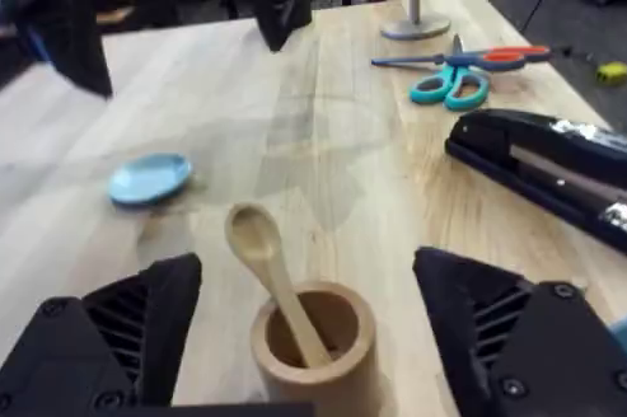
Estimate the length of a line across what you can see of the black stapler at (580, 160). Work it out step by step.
Real size: about 6.2 cm
Edge pixels: (553, 211), (598, 127)
Size in pixels = sqrt((598 - 553)^2 + (211 - 127)^2) = 95 px
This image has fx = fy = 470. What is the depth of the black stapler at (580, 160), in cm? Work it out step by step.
Distance from the camera = focal length * real size / size in pixels = 470 * 6.2 / 95 = 30.7 cm
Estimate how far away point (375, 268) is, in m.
0.32
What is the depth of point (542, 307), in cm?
13.5
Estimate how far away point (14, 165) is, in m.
0.52
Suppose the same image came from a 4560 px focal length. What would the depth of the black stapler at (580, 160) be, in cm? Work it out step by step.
Distance from the camera = focal length * real size / size in pixels = 4560 * 6.2 / 95 = 297.6 cm
